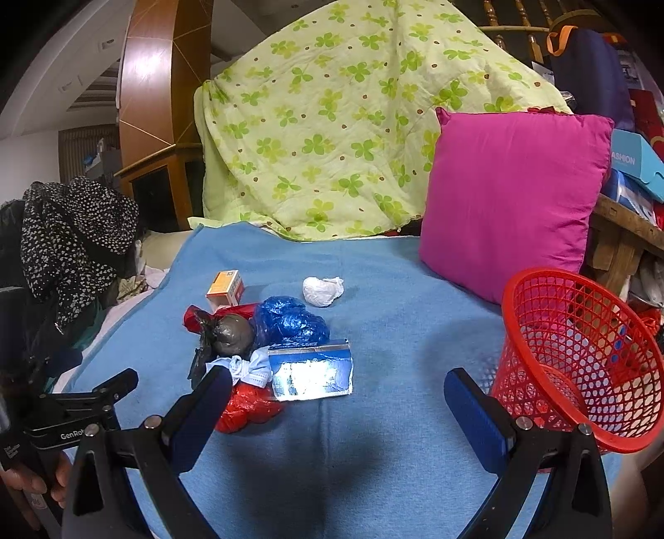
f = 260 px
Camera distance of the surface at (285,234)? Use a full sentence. The surface at (285,234) has a depth from the camera of 84.1 centimeters.
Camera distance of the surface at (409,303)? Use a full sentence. The surface at (409,303) has a depth from the camera of 43.4 centimeters.
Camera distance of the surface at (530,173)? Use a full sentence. The surface at (530,173) has a depth from the camera of 26.6 centimeters.
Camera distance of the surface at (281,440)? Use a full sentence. The surface at (281,440) has a depth from the camera of 23.4 centimeters.
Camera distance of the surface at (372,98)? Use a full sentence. The surface at (372,98) has a depth from the camera of 81.3 centimeters.
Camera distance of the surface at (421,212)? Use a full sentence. The surface at (421,212) has a depth from the camera of 86.2 centimeters.
